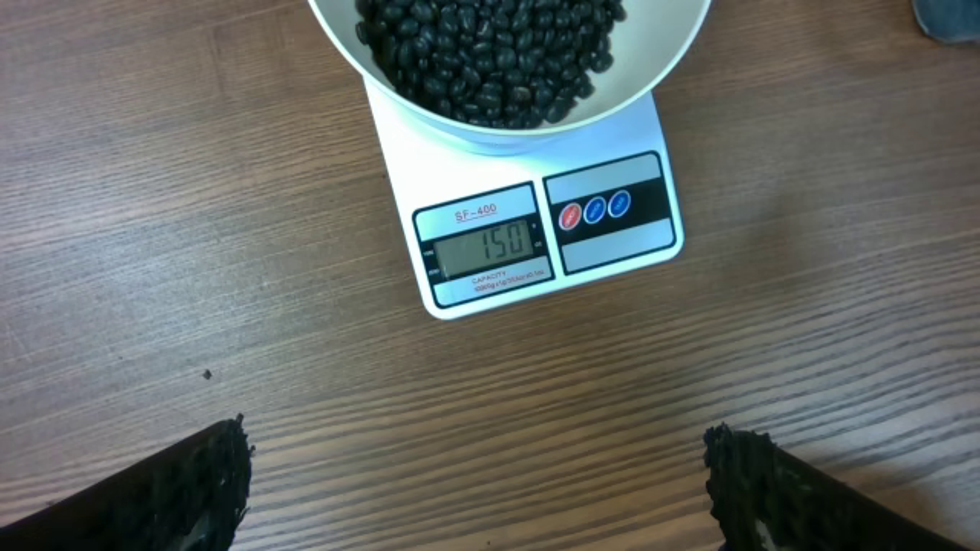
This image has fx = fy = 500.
Q1. What's the sideways correction so the jaws line up with the white bowl at (651,37)?
A1. right: 7 centimeters

Q2. Looking at the image, how far left or right of the fingertips is the scale at (532,222)?
A2. right: 2 centimeters

Q3. For alignment with the white bowl at (651,37), how much vertical motion in the tool frame does the gripper need?
A3. up: 7 centimeters

Q4. Determine the axial distance between the fingertips and the white bowl at (651,37).
A4. about 17 centimeters

Q5. How far must you still advance to be level with the display at (495,245)?
A5. about 18 centimeters

